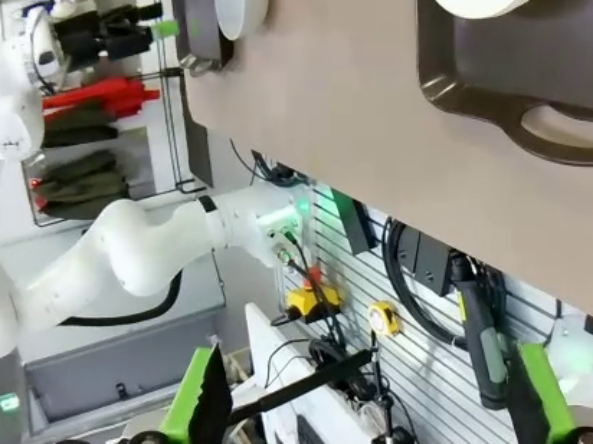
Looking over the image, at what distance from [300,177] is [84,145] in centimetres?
384.8

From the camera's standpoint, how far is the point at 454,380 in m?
0.76

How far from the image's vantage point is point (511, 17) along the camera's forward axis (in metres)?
0.33

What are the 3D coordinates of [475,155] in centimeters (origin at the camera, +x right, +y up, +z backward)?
(14.7, 5.5, -41.1)

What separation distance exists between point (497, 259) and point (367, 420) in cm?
75.5

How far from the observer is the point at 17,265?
14.130 feet

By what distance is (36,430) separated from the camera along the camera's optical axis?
4511 millimetres

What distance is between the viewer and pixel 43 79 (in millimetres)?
620

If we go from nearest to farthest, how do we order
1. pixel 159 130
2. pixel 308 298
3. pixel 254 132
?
pixel 254 132, pixel 308 298, pixel 159 130

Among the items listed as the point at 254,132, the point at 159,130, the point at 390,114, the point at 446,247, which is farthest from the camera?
the point at 159,130

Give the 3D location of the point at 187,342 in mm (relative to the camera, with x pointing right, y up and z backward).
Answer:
(-1206, -1313, -5553)

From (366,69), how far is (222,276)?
4.79m

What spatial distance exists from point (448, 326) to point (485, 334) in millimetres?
138

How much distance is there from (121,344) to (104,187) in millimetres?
1781

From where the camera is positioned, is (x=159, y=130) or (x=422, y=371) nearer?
(x=422, y=371)

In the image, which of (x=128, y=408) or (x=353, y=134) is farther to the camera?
(x=128, y=408)

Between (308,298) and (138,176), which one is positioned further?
(138,176)

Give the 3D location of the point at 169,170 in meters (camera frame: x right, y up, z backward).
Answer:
(-1.195, 0.477, -4.777)

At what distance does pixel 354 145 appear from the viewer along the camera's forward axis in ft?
1.87

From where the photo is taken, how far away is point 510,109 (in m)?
0.35

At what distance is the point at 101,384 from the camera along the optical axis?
522.3cm

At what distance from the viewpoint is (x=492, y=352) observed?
23.90 inches

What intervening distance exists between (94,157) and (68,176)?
0.29 metres
